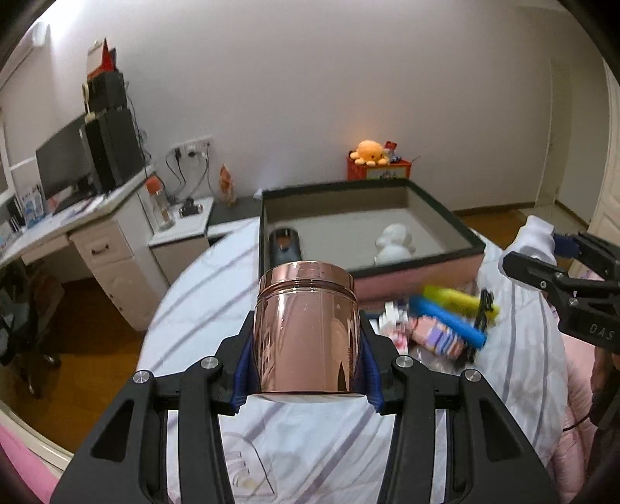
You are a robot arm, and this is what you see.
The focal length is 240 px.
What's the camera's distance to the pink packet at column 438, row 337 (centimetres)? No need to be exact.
approximately 17 centimetres
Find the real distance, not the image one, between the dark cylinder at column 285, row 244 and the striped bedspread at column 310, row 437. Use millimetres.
approximately 251 millimetres
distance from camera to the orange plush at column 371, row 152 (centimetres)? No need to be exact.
approximately 112 centimetres
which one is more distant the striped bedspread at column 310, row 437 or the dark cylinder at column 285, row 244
the dark cylinder
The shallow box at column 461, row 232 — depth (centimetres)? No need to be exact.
approximately 29 centimetres
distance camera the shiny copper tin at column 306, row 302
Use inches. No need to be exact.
approximately 4 inches
